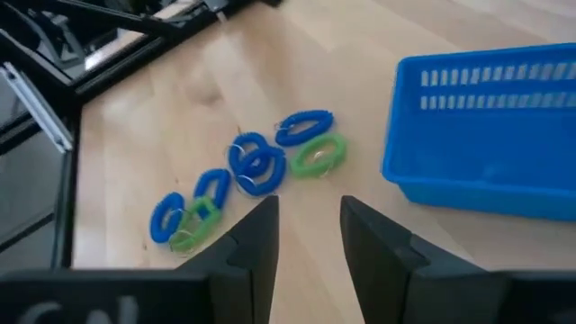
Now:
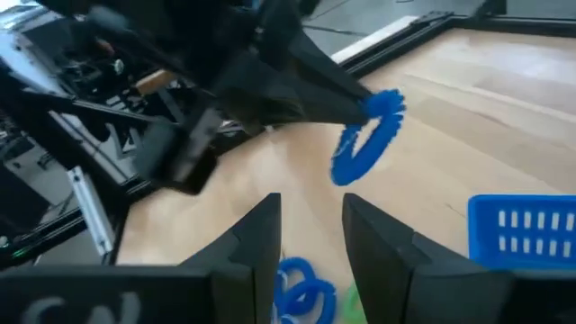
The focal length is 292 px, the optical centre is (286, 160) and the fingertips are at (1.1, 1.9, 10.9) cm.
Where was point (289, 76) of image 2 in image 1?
out of view
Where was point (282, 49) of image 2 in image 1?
out of view
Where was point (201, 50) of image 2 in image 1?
out of view
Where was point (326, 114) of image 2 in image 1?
out of view
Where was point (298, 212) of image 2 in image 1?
[252, 95]
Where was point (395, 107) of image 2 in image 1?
out of view
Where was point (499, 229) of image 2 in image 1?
[421, 89]
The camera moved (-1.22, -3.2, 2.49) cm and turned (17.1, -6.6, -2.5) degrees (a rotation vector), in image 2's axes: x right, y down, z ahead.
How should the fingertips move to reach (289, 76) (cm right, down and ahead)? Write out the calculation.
Match in image 1: out of view, so can't triangulate
Depth ~ 15.5 cm
Right of the camera = (x - centre x) * depth / focal length = (289 - 286) * 15.5 / 292 = 0.2 cm
Down from the camera = (y - centre y) * depth / focal length = (76 - 160) * 15.5 / 292 = -4.5 cm
From the fingertips = (right, down, depth) - fingertips = (0.2, -4.5, 15.5) - (1.1, 1.9, 10.9) = (-0.9, -6.4, 4.6) cm
Is that point where the fingertips would close? no
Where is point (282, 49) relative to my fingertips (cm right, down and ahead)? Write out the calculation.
Match in image 1: out of view, so can't triangulate
Depth ~ 15.7 cm
Right of the camera = (x - centre x) * depth / focal length = (282 - 286) * 15.7 / 292 = -0.2 cm
Down from the camera = (y - centre y) * depth / focal length = (49 - 160) * 15.7 / 292 = -6.0 cm
From the fingertips = (right, down, depth) - fingertips = (-0.2, -6.0, 15.7) - (1.1, 1.9, 10.9) = (-1.3, -7.9, 4.8) cm
Is that point where the fingertips would close? no
